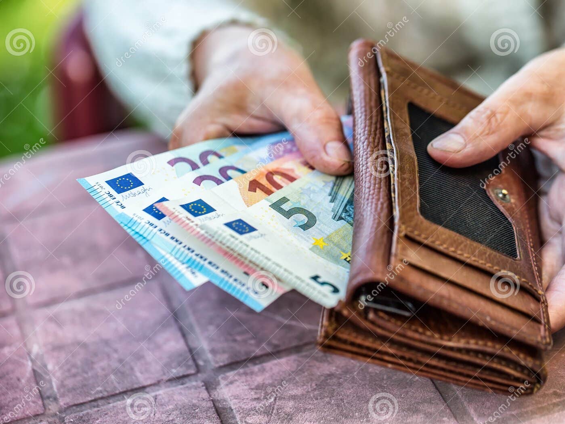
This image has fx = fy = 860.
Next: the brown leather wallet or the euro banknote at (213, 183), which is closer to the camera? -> The brown leather wallet is in front.
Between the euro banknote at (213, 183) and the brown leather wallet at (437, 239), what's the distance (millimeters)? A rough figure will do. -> It's about 108 mm.
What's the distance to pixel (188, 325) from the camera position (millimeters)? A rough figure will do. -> 396 mm or so.
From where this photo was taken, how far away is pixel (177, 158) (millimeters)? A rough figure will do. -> Maybe 382 mm.
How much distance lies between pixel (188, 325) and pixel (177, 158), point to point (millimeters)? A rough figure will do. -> Looks like 77 mm.
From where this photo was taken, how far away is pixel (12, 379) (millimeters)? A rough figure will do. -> It's roughly 372 mm from the lens.
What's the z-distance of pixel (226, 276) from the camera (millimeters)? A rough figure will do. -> Its depth is about 337 mm.
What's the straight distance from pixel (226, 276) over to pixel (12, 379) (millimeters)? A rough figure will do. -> Estimated: 113 mm.
